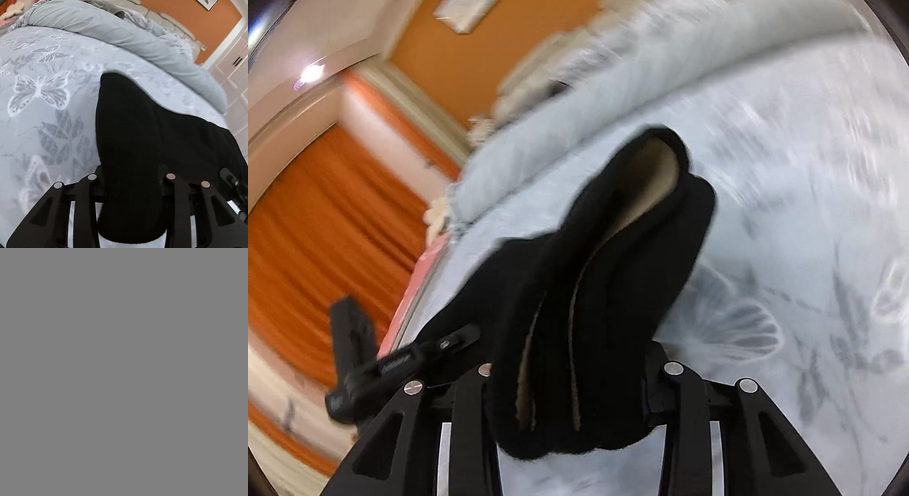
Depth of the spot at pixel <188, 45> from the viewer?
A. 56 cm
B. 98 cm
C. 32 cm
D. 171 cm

B

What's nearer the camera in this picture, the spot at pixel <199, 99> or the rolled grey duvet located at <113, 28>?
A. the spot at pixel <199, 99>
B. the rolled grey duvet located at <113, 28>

B

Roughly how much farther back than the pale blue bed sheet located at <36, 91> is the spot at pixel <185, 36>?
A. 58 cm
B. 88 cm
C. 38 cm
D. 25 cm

B

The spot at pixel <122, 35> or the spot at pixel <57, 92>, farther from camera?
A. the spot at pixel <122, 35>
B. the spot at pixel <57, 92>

A

